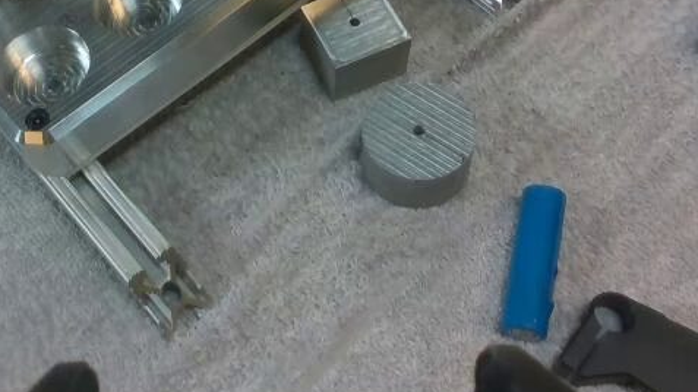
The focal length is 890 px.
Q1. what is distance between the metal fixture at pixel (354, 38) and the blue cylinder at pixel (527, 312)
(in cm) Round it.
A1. That's roughly 14 centimetres.

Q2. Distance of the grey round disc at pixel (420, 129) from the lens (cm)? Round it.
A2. 39 centimetres or so.

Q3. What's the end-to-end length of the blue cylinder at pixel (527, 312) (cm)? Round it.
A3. Estimated 7 centimetres.

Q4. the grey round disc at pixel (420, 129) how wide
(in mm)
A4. The grey round disc at pixel (420, 129): about 48 millimetres.

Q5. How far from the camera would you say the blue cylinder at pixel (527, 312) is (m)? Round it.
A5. Its depth is about 0.36 metres.

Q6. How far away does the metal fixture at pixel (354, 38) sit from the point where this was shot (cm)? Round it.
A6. Roughly 41 centimetres.

